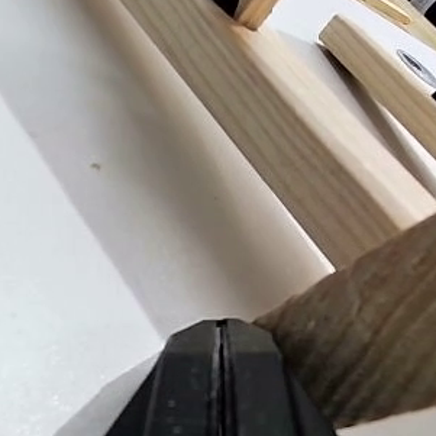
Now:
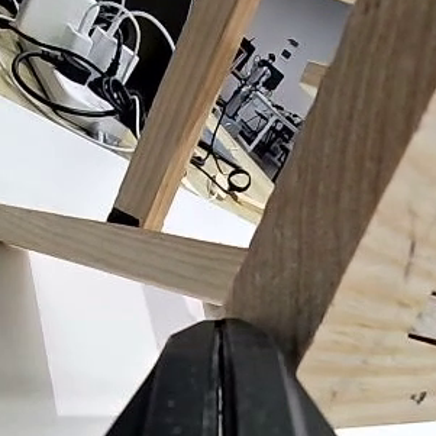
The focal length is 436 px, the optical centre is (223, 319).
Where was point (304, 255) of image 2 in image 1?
moved
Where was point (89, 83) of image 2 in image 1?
out of view
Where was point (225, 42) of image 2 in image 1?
out of view
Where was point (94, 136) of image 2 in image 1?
out of view
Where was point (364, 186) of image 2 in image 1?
moved
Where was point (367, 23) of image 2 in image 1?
moved
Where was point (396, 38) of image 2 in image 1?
moved
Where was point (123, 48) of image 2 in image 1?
out of view
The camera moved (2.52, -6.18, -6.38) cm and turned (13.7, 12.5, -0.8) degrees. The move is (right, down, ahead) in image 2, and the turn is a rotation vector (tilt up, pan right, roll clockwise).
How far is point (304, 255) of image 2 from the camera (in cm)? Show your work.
Same point in image 1: it moved, so can't triangulate
Depth ≈ 9.1 cm
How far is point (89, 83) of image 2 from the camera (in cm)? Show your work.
Same point in image 1: out of view, so can't triangulate
Depth ≈ 52.3 cm
